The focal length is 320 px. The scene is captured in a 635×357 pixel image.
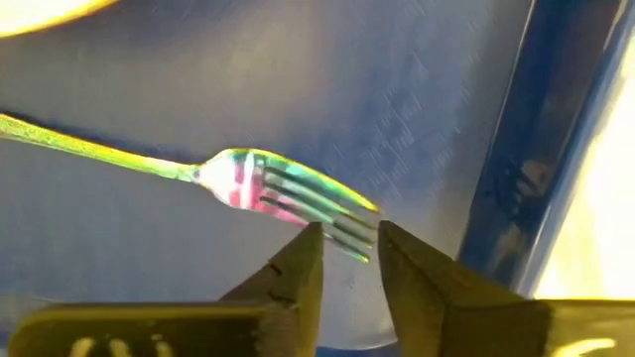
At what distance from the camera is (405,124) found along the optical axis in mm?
111

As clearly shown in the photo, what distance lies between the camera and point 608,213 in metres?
0.12

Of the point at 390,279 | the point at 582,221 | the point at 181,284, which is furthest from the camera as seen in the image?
the point at 181,284

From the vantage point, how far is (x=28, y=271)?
0.15m

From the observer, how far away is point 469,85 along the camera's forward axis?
106 millimetres

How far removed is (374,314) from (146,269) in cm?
10.4

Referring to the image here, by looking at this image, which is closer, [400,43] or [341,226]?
[400,43]

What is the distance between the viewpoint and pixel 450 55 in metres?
0.10

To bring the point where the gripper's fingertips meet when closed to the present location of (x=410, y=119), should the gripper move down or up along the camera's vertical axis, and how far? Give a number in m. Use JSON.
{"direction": "up", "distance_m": 0.039}

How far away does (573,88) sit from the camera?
10.2cm

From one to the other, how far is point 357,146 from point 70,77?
0.11 meters

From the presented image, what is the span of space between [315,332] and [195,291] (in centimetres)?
8.7

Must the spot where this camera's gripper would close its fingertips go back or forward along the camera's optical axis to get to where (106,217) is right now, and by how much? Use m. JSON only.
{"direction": "forward", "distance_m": 0.028}

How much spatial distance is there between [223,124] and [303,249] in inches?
2.48

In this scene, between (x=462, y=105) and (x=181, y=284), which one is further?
(x=181, y=284)

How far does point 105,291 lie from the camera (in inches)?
5.92

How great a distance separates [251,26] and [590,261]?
0.15m

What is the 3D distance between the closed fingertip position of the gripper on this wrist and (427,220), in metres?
0.03

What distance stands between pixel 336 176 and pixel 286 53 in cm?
4.7

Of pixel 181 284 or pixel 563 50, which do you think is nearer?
pixel 563 50

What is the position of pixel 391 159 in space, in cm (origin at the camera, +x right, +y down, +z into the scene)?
(2.5, -0.7, 11.6)

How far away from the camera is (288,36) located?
10.8cm

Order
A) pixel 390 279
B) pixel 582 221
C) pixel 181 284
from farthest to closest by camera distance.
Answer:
1. pixel 181 284
2. pixel 582 221
3. pixel 390 279

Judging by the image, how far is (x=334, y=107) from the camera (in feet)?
0.37

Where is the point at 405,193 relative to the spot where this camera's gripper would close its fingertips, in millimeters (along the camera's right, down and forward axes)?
(20, -13, 11)

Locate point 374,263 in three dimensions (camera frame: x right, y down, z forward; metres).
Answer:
(0.021, 0.034, 0.131)

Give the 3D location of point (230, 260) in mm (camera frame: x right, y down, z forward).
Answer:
(-40, 35, 139)
